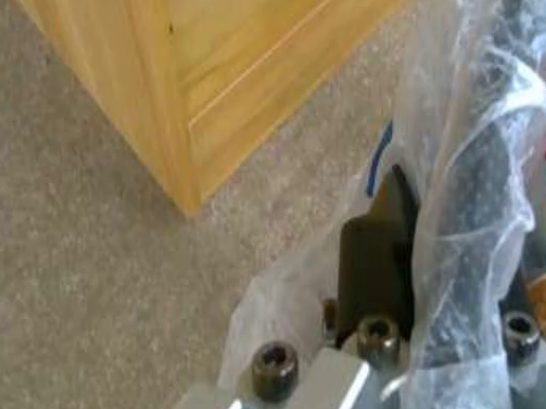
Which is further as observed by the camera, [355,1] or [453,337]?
[355,1]

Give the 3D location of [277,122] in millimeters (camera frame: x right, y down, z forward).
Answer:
(6, -59, 499)

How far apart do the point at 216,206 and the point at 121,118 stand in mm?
98

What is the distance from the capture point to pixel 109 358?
42.5cm

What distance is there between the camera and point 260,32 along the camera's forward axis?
0.436 meters

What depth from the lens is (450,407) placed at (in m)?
0.092

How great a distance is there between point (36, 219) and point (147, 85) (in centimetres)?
15.7

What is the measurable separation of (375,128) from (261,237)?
0.470 ft

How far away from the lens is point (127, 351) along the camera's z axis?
1.399 ft

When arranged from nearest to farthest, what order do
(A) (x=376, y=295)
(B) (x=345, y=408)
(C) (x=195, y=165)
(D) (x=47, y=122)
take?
(B) (x=345, y=408)
(A) (x=376, y=295)
(C) (x=195, y=165)
(D) (x=47, y=122)

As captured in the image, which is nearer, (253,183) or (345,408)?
(345,408)

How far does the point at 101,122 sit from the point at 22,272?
0.121 meters

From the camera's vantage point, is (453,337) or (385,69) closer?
(453,337)

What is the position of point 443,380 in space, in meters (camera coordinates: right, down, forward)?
(0.032, 0.025, 0.093)

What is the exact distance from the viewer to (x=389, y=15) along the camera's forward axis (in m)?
0.559

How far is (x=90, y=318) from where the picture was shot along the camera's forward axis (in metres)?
0.438

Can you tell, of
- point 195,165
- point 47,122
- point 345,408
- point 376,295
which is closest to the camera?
point 345,408

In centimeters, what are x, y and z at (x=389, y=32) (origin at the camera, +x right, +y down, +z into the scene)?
(12.8, -14.2, 55.4)

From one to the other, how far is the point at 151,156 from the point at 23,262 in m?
0.118

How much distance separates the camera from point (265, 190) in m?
0.482

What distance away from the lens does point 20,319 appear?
1.443 feet

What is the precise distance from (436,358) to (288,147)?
1.348ft

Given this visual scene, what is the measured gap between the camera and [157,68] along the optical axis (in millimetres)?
359
